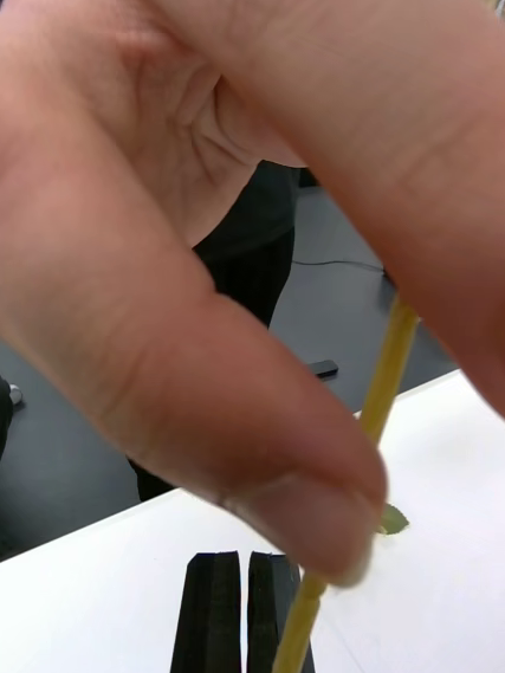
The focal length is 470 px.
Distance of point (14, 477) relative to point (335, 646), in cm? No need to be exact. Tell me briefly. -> The estimated distance from point (14, 477) to point (335, 646) is 123 centimeters.
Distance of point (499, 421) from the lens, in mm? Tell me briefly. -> The range from the camera to point (499, 421) is 564 millimeters.
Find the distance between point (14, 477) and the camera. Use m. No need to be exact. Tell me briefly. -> The z-distance from the camera to point (14, 477) is 1.32 meters.
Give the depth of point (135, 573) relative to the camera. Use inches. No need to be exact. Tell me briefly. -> The distance from the camera to point (135, 573) is 15 inches.
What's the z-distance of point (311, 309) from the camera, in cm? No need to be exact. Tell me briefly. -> Point (311, 309) sits 215 centimeters from the camera.
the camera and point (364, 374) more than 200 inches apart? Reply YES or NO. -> NO
